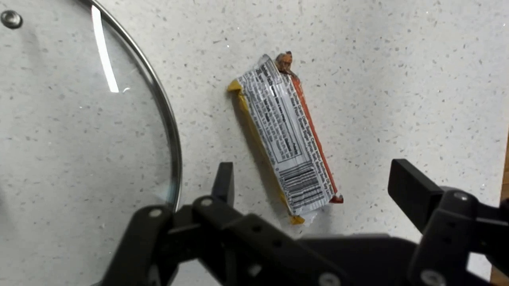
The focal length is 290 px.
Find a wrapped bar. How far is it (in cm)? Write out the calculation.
Position in the image: (286, 139)
Endpoints: (256, 65), (324, 205)
Size in the image = sqrt((324 - 256)^2 + (205 - 65)^2) = 156 px
Physical size ≈ 11.1 cm
Depth = focal length * physical size / size in the image = 290 * 11.1 / 156 = 20.6 cm
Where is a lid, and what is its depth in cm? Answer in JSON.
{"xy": [87, 139], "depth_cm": 21.0}
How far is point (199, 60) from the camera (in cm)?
20.1
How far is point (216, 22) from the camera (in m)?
0.20
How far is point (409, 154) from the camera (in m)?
0.23
